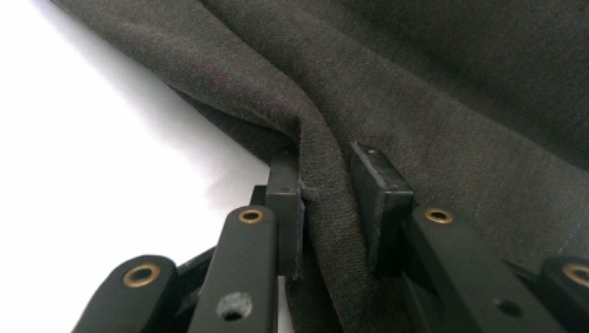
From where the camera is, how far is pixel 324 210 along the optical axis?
87 millimetres

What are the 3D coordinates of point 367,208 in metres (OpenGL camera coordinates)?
(0.021, -0.012, -0.083)

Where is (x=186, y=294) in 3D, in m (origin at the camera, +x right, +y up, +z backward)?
(-0.023, -0.028, -0.065)

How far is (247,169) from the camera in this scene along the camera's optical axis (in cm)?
10.1

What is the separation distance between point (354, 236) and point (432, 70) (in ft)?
0.233

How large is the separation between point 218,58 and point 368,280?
3.25 inches

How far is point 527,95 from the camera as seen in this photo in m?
0.099

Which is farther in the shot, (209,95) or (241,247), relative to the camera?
(209,95)

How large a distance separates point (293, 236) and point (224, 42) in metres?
0.074

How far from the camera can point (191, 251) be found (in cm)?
10.0

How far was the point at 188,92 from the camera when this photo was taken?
0.100 m

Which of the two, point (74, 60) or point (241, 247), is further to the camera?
point (74, 60)

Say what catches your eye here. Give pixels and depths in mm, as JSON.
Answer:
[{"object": "skirt", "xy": [450, 89], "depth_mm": 110}]

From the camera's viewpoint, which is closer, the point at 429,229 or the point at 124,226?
the point at 429,229

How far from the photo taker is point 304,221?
88mm

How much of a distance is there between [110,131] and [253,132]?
0.059 m

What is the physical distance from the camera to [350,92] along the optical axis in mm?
108

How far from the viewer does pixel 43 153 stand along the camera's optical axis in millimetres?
109
